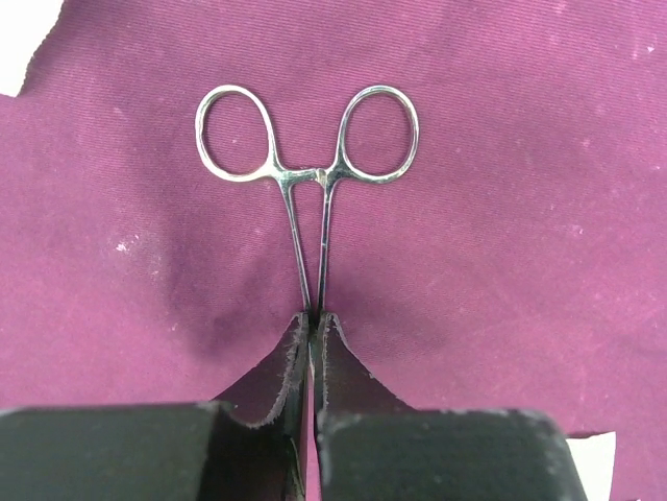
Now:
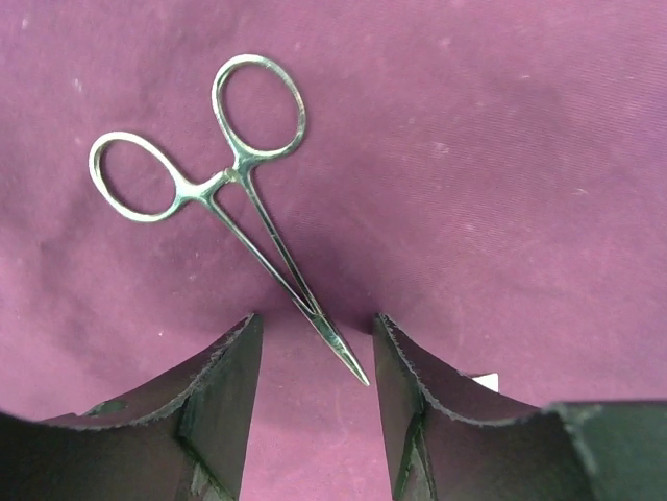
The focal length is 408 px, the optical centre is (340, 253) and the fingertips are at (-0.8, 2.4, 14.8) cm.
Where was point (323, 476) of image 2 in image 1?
out of view
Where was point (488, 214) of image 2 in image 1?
[616, 285]
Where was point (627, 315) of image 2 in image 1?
out of view
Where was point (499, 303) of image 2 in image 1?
[620, 364]
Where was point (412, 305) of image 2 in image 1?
[536, 366]
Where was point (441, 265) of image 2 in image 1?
[567, 330]
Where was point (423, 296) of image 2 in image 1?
[548, 359]
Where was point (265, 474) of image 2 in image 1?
out of view
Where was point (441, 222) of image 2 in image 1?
[571, 293]
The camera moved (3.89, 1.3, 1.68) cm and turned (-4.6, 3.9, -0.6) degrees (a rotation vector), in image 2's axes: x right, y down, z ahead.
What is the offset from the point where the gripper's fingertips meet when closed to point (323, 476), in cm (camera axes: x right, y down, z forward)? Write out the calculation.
In image 1: out of view, so can't triangulate
Depth ≈ 19.6 cm
Right of the camera = (x − centre x) × depth ÷ focal length = (323 − 340) × 19.6 ÷ 408 = -0.8 cm
Down from the camera = (y − centre y) × depth ÷ focal length = (476 − 253) × 19.6 ÷ 408 = 10.7 cm
Offset = (right, down, depth) − fingertips = (-0.8, 10.7, 19.6) − (-0.8, 2.4, 14.8) = (0.0, 8.3, 4.8) cm
Would closing now pinch that exact spot? no
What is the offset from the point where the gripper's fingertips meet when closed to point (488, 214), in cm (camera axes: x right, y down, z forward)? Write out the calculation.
In image 1: (616, 285)
Lens distortion: small
With the camera's turn undone = (616, 285) rotated by (4.6, -3.9, 0.6) degrees = (576, 254)
Disparity in x = 576 − 488 = 88 px
Pixels from centre = 576 − 340 = 236 px
Depth = (focal length × move right − pixels from centre × move ahead) ÷ disparity = (408 × 3.89 − 236 × 1.68) ÷ 88 = (1587.12 − 396.48) ÷ 88 = 1190.64 ÷ 88 = 13.5 cm
Right of the camera = (x − centre x) × depth ÷ focal length = (488 − 340) × 13.5 ÷ 408 = 4.9 cm
Down from the camera = (y − centre y) × depth ÷ focal length = (214 − 253) × 13.5 ÷ 408 = -1.3 cm
Offset = (right, down, depth) − fingertips = (4.9, -1.3, 13.5) − (-0.8, 2.4, 14.8) = (5.7, -3.7, -1.3) cm
Would closing now pinch that exact spot? no
